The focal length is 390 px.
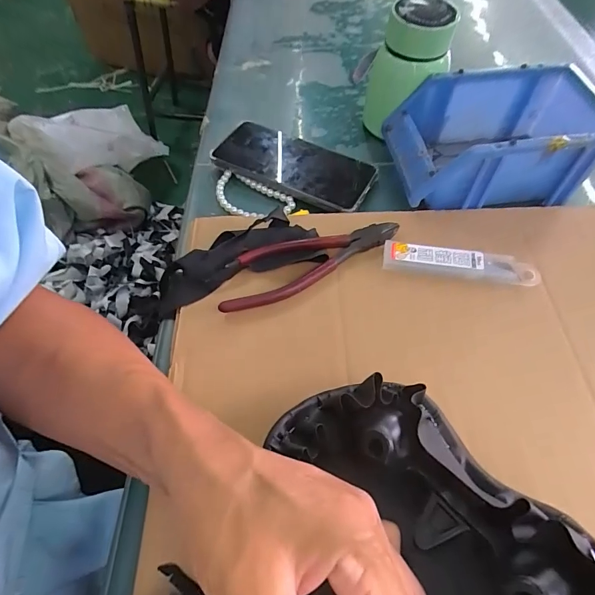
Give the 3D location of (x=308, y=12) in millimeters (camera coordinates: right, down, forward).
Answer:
(19, -481, 661)

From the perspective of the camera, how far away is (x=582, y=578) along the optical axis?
0.150 metres

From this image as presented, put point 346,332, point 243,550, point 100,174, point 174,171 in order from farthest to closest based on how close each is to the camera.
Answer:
point 174,171
point 100,174
point 346,332
point 243,550

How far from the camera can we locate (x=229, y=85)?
0.522m

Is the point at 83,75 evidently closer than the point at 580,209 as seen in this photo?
No

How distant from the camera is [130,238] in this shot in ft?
4.189

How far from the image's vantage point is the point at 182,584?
0.212 metres

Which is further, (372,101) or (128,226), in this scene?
(128,226)

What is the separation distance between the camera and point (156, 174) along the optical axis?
160.0 cm

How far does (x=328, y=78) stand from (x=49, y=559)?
0.614 metres

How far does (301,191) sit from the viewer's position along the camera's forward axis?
382 millimetres

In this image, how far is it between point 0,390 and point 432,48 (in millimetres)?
447

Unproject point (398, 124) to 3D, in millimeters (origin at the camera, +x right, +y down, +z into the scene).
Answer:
(103, -177, 403)

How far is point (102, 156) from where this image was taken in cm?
142.9

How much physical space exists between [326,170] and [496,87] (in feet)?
0.628

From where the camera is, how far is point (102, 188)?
1256mm

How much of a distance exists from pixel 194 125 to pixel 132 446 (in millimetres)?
1687

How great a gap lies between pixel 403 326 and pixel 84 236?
4.013ft

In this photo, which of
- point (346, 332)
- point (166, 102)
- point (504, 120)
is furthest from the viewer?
point (166, 102)

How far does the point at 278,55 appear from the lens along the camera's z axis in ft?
1.901

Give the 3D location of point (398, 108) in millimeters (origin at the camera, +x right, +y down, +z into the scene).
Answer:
(105, -198, 411)

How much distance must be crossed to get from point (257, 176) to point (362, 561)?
0.344 metres

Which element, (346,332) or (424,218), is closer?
(346,332)
